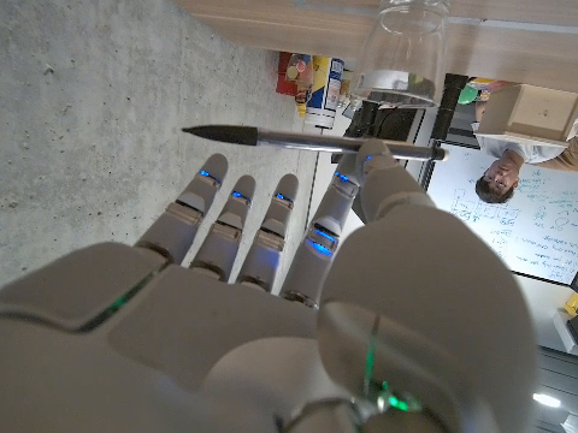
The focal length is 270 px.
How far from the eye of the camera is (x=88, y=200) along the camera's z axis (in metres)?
0.391

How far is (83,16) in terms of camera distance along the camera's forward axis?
1.099ft

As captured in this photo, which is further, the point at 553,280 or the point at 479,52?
the point at 553,280

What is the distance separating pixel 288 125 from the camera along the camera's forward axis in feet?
4.313

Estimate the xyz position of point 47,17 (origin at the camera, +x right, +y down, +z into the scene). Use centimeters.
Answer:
(-25.9, -19.8, 30.1)

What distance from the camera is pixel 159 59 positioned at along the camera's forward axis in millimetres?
462

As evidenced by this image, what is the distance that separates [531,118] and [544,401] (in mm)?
1989

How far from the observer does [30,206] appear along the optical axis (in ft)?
1.056

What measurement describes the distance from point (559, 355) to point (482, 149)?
189.2 centimetres

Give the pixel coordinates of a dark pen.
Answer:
[304,141]

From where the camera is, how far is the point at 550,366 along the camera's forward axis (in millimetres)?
2097

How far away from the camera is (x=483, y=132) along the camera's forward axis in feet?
2.262

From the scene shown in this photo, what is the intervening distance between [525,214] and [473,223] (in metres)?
0.329

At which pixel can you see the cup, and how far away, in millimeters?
(406, 49), 253 millimeters

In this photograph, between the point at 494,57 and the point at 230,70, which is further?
the point at 230,70

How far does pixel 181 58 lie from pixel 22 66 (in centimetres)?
26.8

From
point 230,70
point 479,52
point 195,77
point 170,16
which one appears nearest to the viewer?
point 479,52

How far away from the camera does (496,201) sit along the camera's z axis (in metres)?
1.499

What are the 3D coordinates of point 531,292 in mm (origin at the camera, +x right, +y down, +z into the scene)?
(2032, 594, 2147)
